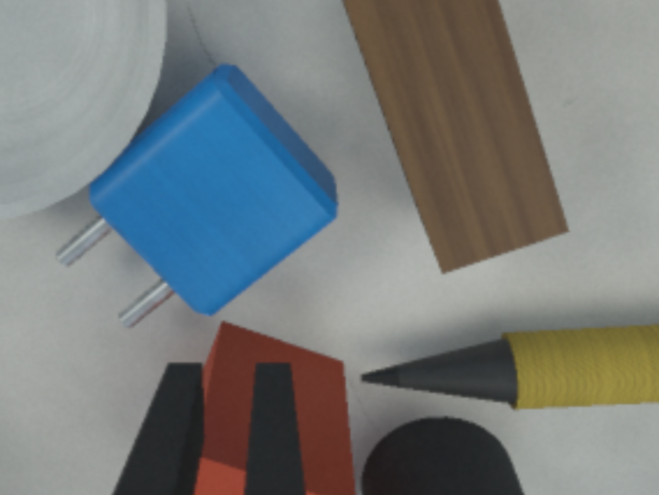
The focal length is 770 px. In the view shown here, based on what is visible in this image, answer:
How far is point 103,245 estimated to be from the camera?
176 millimetres

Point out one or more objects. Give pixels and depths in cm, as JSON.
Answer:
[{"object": "marker", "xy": [602, 366], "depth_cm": 17.4}, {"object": "block", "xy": [226, 475], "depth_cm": 14.2}, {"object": "charger", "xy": [209, 196], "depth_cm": 14.7}]

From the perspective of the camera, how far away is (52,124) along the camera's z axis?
0.155m

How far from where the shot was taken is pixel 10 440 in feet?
0.642

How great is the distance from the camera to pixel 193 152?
5.64 inches

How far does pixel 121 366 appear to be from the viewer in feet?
0.617

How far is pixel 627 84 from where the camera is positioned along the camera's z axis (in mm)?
165

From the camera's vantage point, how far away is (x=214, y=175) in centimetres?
14.5
